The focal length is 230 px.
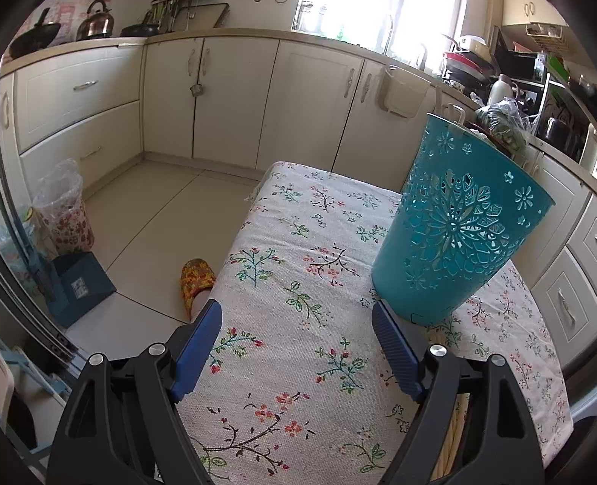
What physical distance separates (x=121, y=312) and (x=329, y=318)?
0.639 metres

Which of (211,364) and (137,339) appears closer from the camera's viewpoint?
(211,364)

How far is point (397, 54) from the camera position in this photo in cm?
103.3

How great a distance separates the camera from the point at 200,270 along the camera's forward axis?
629 mm

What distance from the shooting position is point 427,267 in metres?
0.155

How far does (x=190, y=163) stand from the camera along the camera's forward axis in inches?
44.84

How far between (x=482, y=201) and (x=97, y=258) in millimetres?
964

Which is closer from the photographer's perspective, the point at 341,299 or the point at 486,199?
the point at 486,199

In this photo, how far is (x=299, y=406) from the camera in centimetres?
11.7

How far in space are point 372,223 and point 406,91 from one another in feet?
2.452

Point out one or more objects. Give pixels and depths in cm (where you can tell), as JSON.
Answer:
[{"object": "patterned slipper", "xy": [194, 279], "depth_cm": 60.4}, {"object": "teal perforated utensil holder", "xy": [459, 222], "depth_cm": 12.3}, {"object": "floral tablecloth", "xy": [297, 237], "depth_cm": 23.6}, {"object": "kettle", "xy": [95, 22]}]

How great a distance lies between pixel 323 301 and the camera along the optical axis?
0.609 ft

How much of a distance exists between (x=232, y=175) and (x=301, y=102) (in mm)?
533

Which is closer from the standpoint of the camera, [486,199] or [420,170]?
[486,199]

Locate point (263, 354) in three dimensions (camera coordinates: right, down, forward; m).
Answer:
(-0.023, 0.073, 0.139)

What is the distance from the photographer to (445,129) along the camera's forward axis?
0.370 ft

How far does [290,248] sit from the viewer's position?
0.727ft

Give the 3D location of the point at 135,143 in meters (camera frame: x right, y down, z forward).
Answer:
(-0.929, -0.568, 0.999)
